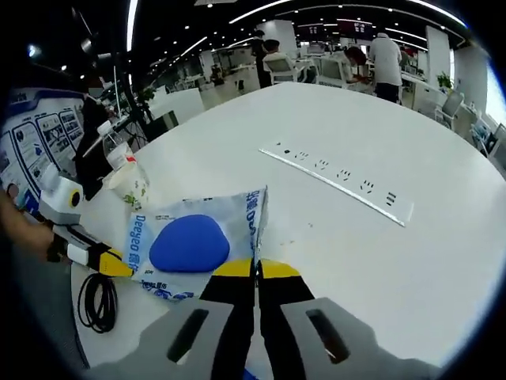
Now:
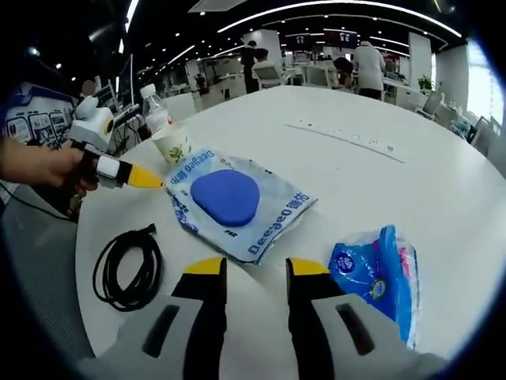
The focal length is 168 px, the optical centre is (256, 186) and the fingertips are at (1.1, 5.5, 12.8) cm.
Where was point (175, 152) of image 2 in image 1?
[128, 199]
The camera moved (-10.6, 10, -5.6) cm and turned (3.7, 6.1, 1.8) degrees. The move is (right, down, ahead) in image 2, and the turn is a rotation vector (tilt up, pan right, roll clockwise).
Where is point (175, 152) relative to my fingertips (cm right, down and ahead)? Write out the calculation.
In image 1: (128, 199)
Lens distortion: too large to triangulate
Estimated depth ≈ 26.0 cm
Right of the camera ≈ -13.9 cm
Down from the camera ≈ -5.9 cm
Offset = (right, down, depth) − fingertips = (-13.9, -5.9, 26.0) − (1.1, 5.5, 12.8) = (-15.0, -11.4, 13.2) cm
Would the fingertips close on that exact spot? no
